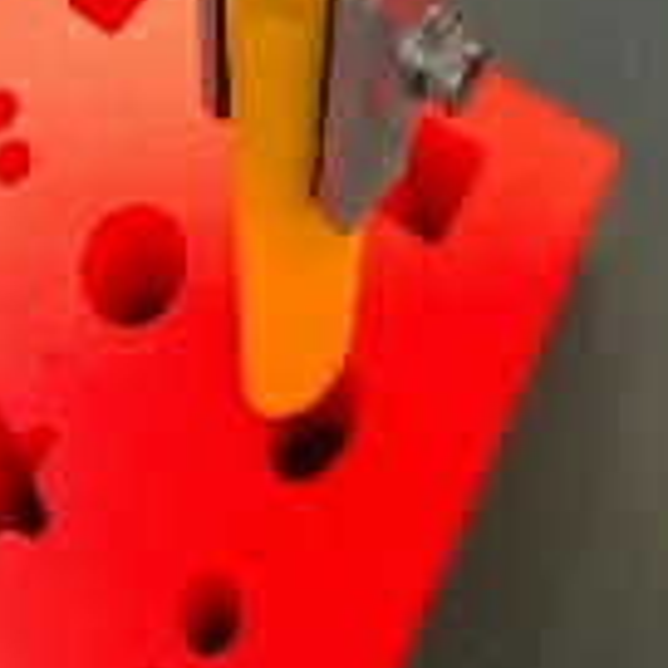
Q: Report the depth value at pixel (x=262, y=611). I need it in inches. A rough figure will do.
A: 8in.
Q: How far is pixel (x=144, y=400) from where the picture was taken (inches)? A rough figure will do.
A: 9in.
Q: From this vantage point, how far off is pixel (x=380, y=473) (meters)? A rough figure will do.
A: 0.22m.
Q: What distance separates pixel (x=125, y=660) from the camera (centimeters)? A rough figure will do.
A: 20cm.
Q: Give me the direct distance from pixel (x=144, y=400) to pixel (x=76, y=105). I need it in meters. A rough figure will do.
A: 0.09m.
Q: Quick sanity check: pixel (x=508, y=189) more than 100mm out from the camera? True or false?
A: True.
